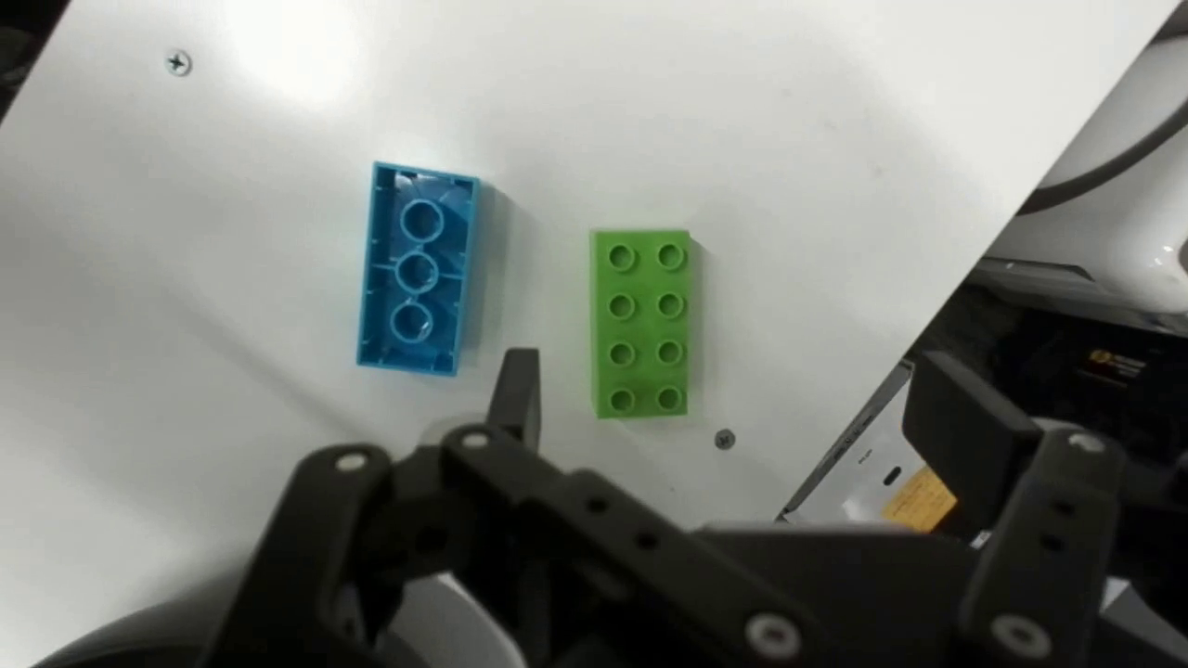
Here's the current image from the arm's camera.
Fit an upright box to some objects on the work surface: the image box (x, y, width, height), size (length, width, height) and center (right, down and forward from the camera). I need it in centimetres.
1. blue toy brick: [356, 162, 124, 214]; [6.5, 3.1, 2.4]; [-5.7, -2.1, 22.5] cm

